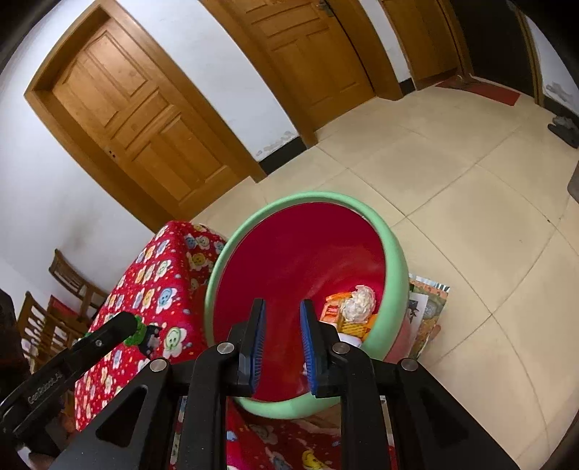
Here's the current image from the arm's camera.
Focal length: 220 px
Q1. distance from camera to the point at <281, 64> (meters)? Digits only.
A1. 1.217

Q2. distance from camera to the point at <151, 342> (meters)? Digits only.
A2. 0.210

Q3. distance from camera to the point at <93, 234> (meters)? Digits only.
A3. 1.378

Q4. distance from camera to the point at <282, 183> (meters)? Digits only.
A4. 1.388

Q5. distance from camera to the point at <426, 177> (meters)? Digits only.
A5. 0.823

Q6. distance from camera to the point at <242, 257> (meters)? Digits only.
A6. 0.309

